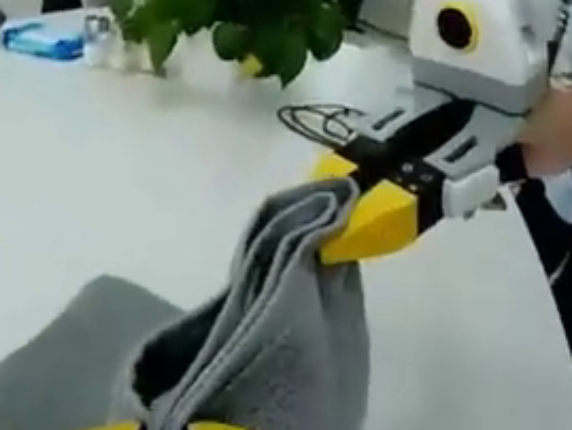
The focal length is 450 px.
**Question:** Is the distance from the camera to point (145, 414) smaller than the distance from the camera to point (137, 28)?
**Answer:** yes

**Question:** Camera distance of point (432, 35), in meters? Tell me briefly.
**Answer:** The depth of point (432, 35) is 0.231 meters.

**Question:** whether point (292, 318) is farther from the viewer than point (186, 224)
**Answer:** no

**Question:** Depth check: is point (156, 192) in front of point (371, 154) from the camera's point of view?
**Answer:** no

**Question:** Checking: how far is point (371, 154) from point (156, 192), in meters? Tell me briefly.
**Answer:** Measured in 3D, the distance from point (371, 154) to point (156, 192) is 0.273 meters.

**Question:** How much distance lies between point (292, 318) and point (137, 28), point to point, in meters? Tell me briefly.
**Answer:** The Euclidean distance from point (292, 318) to point (137, 28) measures 0.605 meters.

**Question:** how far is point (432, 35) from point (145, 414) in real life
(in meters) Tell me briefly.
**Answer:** The estimated distance from point (432, 35) to point (145, 414) is 0.230 meters.

